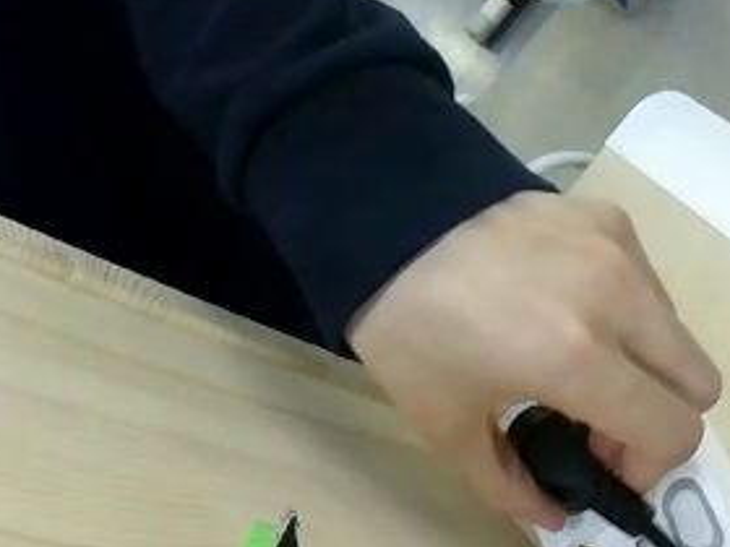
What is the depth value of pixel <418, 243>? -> Roughly 11.2 inches.
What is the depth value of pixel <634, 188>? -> Roughly 15.9 inches.
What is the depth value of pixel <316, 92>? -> Roughly 11.8 inches.
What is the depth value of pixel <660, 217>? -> Roughly 15.3 inches.
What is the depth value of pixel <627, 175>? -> Roughly 16.1 inches.
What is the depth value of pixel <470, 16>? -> Roughly 82.5 inches.
